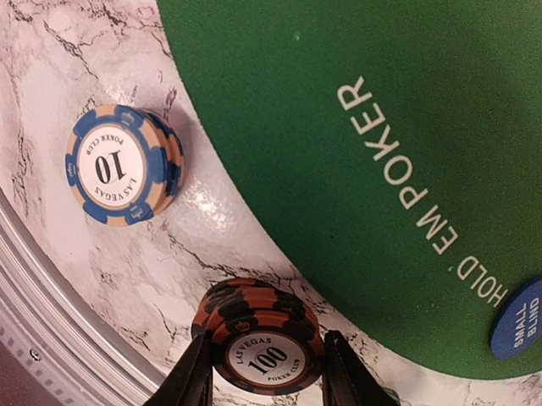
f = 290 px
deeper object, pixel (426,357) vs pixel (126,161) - Pixel (426,357)
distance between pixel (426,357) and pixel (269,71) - 14 centimetres
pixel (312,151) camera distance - 9 centimetres
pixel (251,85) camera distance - 9 centimetres
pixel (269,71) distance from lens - 9 centimetres
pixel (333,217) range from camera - 10 centimetres
